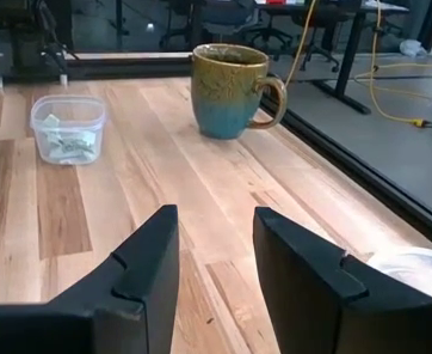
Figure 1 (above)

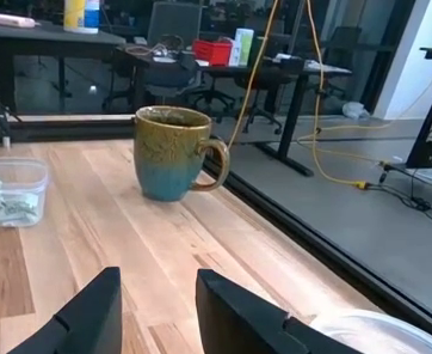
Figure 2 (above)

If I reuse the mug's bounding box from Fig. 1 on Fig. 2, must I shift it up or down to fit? down
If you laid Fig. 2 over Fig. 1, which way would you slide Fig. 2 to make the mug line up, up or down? up
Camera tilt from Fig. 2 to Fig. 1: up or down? down
